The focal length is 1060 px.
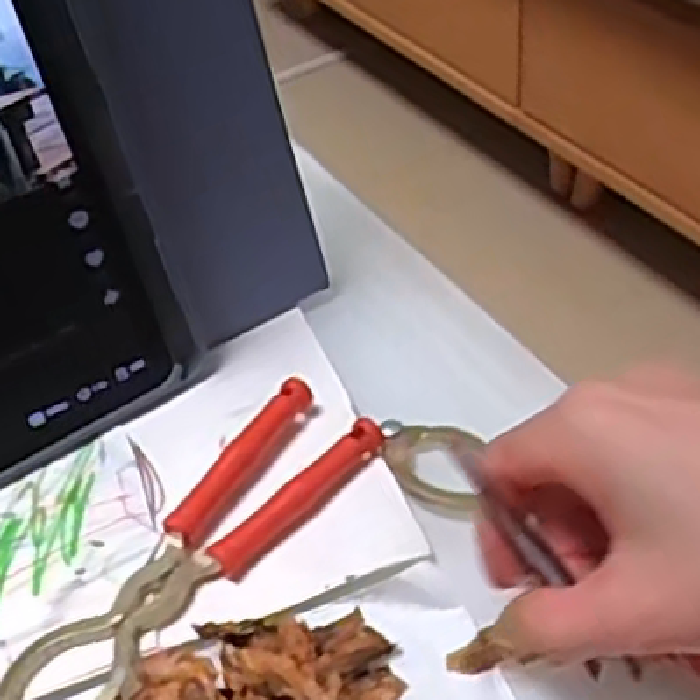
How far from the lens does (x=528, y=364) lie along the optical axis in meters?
0.414

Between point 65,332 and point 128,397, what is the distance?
38 mm

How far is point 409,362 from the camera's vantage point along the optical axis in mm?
426

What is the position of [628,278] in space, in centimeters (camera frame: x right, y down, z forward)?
(35.0, -9.0, 134.0)

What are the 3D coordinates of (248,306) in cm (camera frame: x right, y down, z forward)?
(-4.0, -1.7, 42.1)

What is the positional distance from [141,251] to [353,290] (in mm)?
109

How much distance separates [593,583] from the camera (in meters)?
0.258

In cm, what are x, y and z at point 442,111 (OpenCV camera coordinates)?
(13.8, -35.5, 159.9)

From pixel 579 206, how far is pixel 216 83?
103.3 centimetres

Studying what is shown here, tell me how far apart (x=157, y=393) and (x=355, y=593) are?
12.3cm

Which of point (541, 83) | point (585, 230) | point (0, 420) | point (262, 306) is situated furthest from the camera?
point (585, 230)

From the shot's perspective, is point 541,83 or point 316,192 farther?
point 541,83

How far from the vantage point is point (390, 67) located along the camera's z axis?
1666mm

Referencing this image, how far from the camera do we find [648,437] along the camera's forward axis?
247 millimetres

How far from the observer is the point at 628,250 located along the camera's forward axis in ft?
4.337

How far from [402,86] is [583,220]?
425mm

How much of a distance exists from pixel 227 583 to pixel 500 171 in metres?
1.252

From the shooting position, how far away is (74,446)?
394 mm

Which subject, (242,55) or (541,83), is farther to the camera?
(541,83)

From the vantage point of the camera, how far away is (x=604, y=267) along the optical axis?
1376 mm

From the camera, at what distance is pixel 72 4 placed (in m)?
0.337

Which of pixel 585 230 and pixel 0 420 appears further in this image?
pixel 585 230

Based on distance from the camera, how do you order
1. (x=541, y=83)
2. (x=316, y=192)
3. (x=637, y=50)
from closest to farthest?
(x=316, y=192) < (x=637, y=50) < (x=541, y=83)
